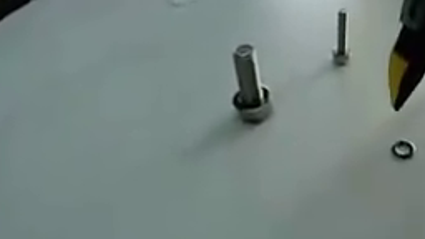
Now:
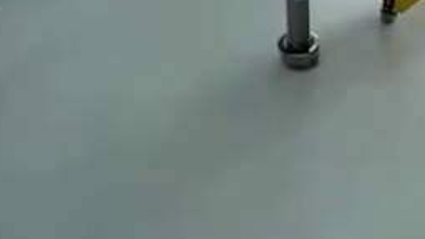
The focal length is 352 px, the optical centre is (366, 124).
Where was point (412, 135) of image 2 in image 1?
[361, 178]
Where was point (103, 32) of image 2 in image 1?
[78, 93]
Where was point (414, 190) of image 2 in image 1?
[363, 231]
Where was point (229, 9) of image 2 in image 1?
[191, 64]
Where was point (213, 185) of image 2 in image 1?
[180, 238]
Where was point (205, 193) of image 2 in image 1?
out of view
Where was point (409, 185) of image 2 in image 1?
[358, 227]
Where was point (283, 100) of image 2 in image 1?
[239, 154]
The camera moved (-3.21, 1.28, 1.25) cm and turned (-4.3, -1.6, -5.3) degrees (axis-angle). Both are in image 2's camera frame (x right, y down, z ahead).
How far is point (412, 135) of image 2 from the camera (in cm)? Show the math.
Same point in image 1: (361, 178)
Lens distortion: small
With the camera's turn undone = (361, 178) rotated by (4.3, 1.6, 5.3) degrees = (367, 151)
Disparity in x = 367 − 412 = -45 px
Pixels from centre = 367 − 366 = 1 px
Depth = (focal length × move right − pixels from centre × move ahead) ÷ disparity = (352 × (-3.21) − 1 × 1.25) ÷ (-45) = (-1129.92 − 1.25) ÷ (-45) = -1131.17 ÷ (-45) = 25.1 cm
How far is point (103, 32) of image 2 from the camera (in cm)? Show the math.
Same point in image 1: (78, 93)
Lens distortion: too large to triangulate
Depth by eye ≈ 30.8 cm
